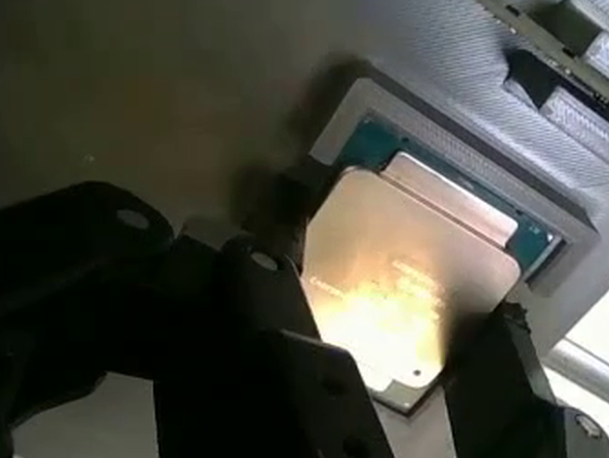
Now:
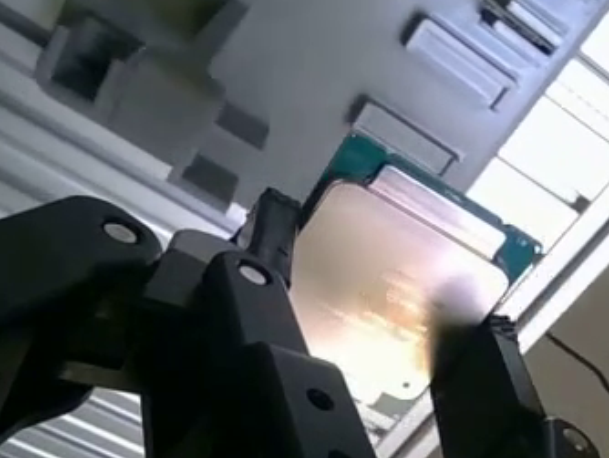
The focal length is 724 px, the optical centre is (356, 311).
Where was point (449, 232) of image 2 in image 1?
moved
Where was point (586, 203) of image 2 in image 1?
out of view
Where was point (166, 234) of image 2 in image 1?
out of view
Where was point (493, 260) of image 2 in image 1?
moved
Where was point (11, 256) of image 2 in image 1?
on the gripper
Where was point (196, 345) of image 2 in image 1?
on the gripper
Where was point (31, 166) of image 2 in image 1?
out of view
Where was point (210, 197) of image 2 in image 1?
out of view
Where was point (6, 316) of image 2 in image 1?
on the gripper
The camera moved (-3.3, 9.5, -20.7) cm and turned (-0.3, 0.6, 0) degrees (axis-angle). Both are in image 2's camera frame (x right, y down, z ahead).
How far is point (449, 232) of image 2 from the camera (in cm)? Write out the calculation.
In image 1: it moved, so can't triangulate
Depth ≈ 13.7 cm
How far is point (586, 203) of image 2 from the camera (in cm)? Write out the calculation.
In image 1: out of view, so can't triangulate
Depth ≈ 40.6 cm
